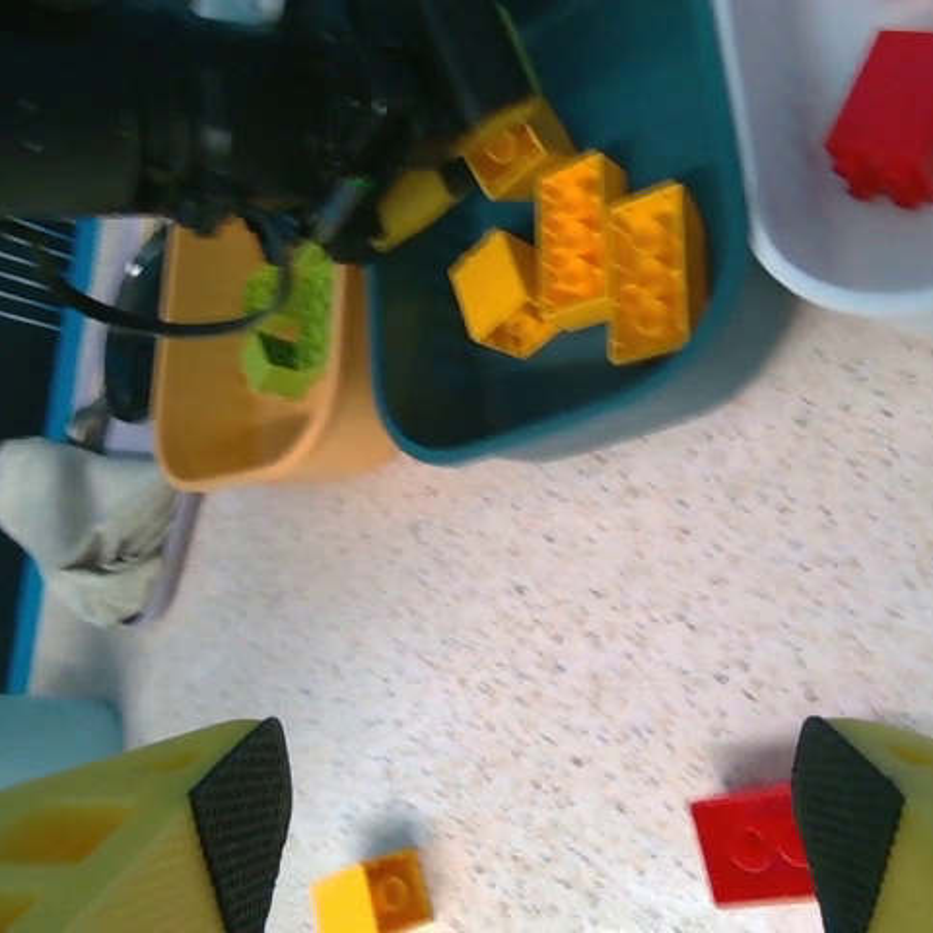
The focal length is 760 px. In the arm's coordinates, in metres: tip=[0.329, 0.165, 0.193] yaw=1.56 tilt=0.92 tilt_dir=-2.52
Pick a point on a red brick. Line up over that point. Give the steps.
Red brick: pixel (755, 848)
Where the gripper would land: (899, 695)
Offset right in the picture ≈ -0.042 m
Offset up in the picture ≈ -0.045 m
Picture right, in the arm's axes = (cos(yaw), sin(yaw)) = (cos(1.56), sin(1.56)) = (0.011, 1.000)
Picture up, in the arm's axes = (-sin(yaw), cos(yaw)) = (-1.000, 0.011)
Move = offset right · picture right + offset up · picture up = -0.042 · (0.011, 1.000) + (-0.045) · (-1.000, 0.011) = (0.045, -0.042) m
New position = tip + move = (0.329, 0.165) + (0.045, -0.042) = (0.374, 0.123) m
Length of the move = √(0.045² + (-0.042)²) = 0.062 m
Lined up before moving (within 0.02 m)? 0.062 ≥ 0.02, so no
